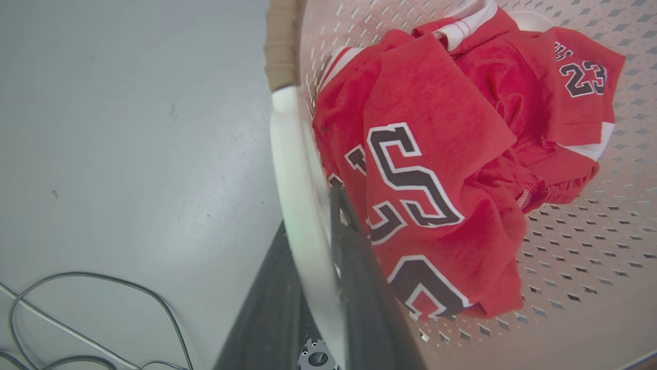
In camera coordinates, point (507, 76) has a depth of 8.6 inches.
From where the picture was taken, point (521, 47) is about 8.3 inches away.
In this image, the depth of point (513, 89) is roughly 8.7 inches.
Point (467, 52) sits 8.8 inches from the camera.
